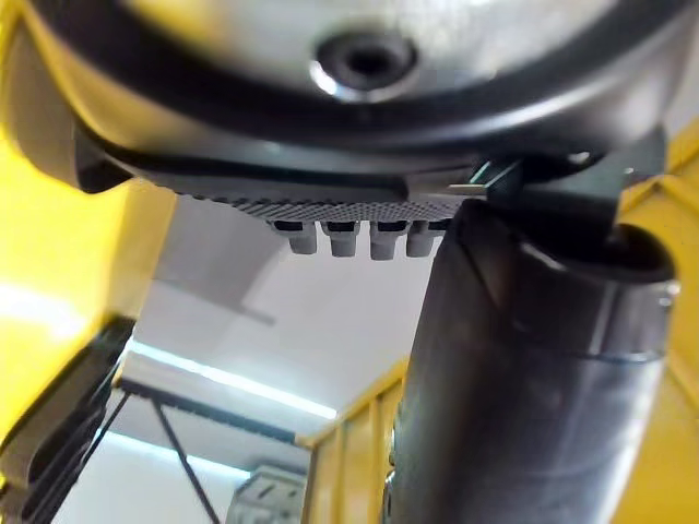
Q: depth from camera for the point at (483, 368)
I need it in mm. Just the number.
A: 60
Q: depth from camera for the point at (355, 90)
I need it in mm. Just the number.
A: 47
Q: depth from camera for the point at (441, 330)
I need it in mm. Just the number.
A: 70
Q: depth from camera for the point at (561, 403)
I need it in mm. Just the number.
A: 56
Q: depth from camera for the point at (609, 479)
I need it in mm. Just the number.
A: 60
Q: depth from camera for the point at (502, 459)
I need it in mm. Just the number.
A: 63
